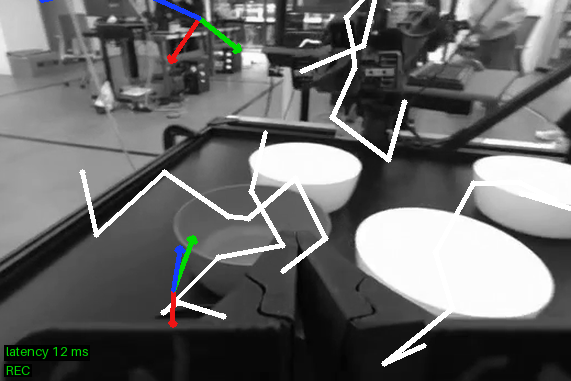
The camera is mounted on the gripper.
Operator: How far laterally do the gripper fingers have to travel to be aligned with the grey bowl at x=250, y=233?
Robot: About 27mm to the left.
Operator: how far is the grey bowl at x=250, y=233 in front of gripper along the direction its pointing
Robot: 308mm along the approach axis.
